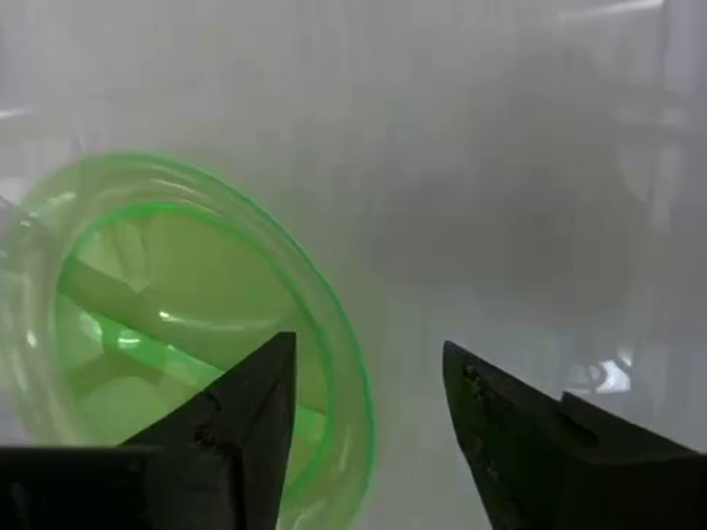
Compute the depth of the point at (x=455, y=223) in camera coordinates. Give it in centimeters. I'd say 12.9 centimeters.
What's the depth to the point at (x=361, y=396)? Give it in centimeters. 15.2 centimeters, roughly.
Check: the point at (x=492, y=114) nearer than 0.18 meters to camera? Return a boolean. true
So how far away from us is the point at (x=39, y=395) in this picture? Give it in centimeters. That's 21.0 centimeters.
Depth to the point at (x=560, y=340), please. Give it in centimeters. That's 12.7 centimeters.
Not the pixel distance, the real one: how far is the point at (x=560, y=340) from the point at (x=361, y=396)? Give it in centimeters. About 6.1 centimeters.
